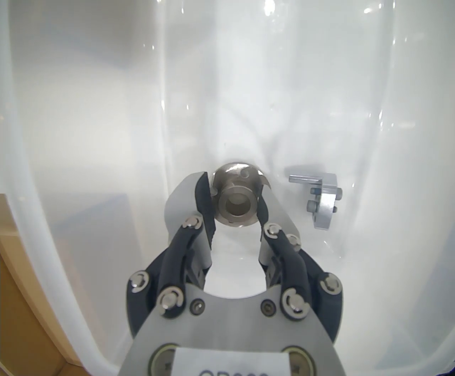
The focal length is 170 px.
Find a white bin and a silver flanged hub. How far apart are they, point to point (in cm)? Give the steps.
White bin: at (121, 98), depth ≈ 12.4 cm
Silver flanged hub: at (236, 184), depth ≈ 12.9 cm
Gap across the image ≈ 10.9 cm
Depth gap = 12.9 − 12.4 = 0.5 cm
Total distance = √(gap across the image² + depth gap²) = √(10.9² + 0.5²) = 10.9 cm
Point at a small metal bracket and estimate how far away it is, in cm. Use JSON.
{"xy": [326, 191], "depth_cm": 12.4}
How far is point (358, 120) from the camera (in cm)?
12.4
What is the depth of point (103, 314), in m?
0.194
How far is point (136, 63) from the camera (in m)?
0.117
